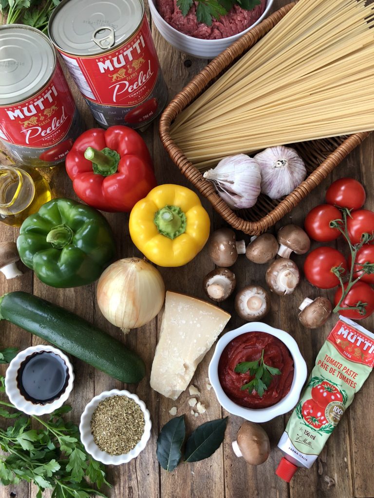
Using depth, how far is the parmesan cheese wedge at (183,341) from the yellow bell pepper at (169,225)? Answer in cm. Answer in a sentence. Measured in 3D, the distance from the parmesan cheese wedge at (183,341) to the yellow bell pepper at (169,225) is 12.8 cm.
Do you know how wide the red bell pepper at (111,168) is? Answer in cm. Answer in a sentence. Side to side, the width of the red bell pepper at (111,168) is about 8.6 cm.
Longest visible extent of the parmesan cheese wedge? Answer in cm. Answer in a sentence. The object referred to as the parmesan cheese wedge is roughly 10.4 cm long.
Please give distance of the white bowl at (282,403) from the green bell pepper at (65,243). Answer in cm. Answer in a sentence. Measured point to point, the white bowl at (282,403) and the green bell pepper at (65,243) are 26.4 cm apart.
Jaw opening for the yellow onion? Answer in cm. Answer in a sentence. The yellow onion measures 7.0 cm across.
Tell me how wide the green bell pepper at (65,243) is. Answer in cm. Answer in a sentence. The green bell pepper at (65,243) is approximately 9.4 cm in width.
